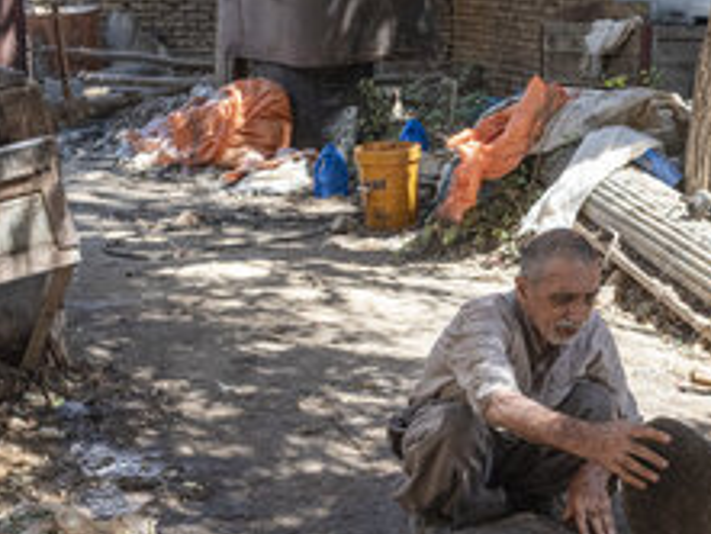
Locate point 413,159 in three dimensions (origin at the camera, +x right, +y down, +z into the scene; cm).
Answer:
(42, -76, 1012)

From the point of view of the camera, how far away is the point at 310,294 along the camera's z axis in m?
8.34

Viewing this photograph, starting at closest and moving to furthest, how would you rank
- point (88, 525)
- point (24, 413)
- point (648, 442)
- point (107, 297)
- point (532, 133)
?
point (648, 442) < point (88, 525) < point (24, 413) < point (107, 297) < point (532, 133)

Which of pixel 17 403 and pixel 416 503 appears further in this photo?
pixel 17 403

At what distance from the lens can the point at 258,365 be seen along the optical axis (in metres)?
6.87

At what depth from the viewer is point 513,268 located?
8.96 metres

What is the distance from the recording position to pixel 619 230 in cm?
825

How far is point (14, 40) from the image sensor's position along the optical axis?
1727 centimetres

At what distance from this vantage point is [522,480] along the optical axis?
449cm

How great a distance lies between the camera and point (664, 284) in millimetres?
7798

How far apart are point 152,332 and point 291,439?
180cm

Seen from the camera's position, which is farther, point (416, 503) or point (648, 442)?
point (416, 503)

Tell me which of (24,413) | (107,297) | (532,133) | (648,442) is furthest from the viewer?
(532,133)

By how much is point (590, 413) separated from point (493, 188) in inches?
218

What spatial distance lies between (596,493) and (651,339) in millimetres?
3491

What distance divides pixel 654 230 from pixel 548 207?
760 millimetres

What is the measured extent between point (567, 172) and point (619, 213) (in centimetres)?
55

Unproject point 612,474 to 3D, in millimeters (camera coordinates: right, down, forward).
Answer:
(739, 594, 3947)

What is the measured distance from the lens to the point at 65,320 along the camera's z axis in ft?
23.9

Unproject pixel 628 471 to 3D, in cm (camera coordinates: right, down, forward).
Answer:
(73, 54, 365)

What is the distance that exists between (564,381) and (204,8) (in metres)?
14.1

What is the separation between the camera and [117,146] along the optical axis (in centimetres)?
1419
